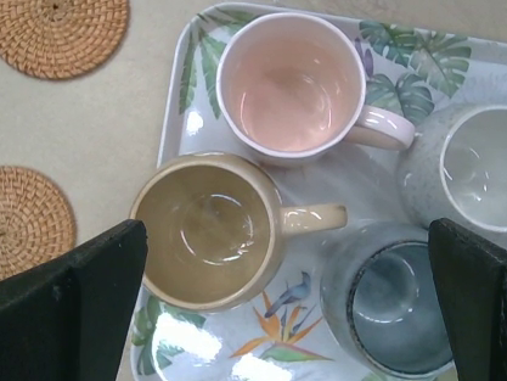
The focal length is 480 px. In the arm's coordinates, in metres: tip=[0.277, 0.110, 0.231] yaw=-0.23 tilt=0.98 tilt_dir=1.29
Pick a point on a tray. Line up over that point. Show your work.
Tray: pixel (258, 365)
Spot straight below the gripper: (273, 223)
Offset right in the picture ≈ -0.008 m
Offset up in the picture ≈ -0.107 m
Picture right, in the arm's axes = (cos(yaw), sin(yaw)) = (cos(-0.23), sin(-0.23)) = (0.974, -0.228)
Picture up, in the arm's axes = (-sin(yaw), cos(yaw)) = (0.228, 0.974)
Move = offset right × picture right + offset up × picture up = -0.008 × (0.974, -0.228) + (-0.107) × (0.228, 0.974) = (-0.032, -0.102) m
Target = tip + move = (0.277, 0.110) + (-0.032, -0.102) = (0.245, 0.008) m
Length of the move = √((-0.032)² + (-0.102)²) = 0.107 m
Lined up before moving (within 0.02 m)? 0.107 ≥ 0.02, so no
